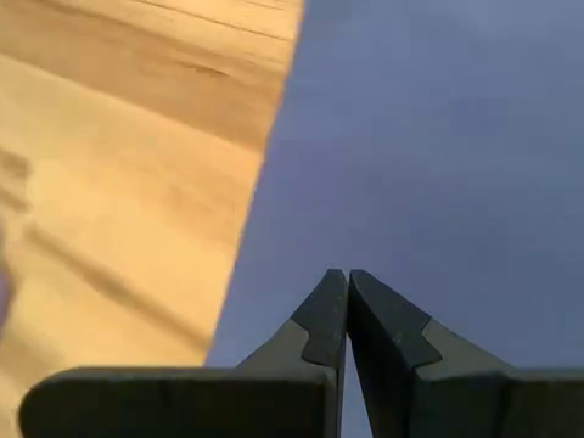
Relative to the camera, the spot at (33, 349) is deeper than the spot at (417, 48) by 11 centimetres.
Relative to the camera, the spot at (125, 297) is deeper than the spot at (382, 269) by 6 centimetres.
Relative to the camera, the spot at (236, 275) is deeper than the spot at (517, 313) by 4 centimetres.
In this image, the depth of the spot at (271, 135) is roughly 14 centimetres.
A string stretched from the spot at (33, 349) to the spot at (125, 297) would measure 8 centimetres.
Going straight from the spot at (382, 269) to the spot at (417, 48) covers 7 centimetres.
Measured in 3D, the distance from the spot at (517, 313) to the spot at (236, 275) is 10 centimetres.
